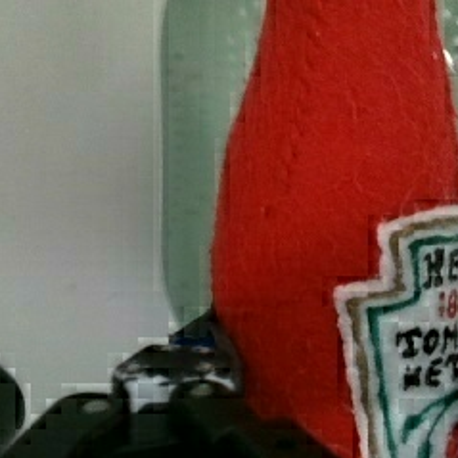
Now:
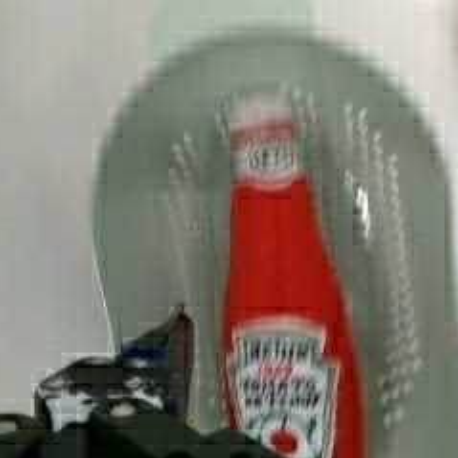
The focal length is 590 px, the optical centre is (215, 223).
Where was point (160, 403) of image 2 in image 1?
on the gripper
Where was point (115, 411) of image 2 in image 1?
on the gripper
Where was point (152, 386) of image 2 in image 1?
on the gripper
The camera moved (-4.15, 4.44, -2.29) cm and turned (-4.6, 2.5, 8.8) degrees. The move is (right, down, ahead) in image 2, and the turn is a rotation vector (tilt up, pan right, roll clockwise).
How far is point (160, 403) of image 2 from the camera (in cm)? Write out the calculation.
Match in image 1: it moves with the camera, so can't triangulate
Depth by eye ~ 10.8 cm
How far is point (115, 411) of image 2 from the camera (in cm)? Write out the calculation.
Match in image 1: it moves with the camera, so can't triangulate
Depth by eye ~ 10.1 cm
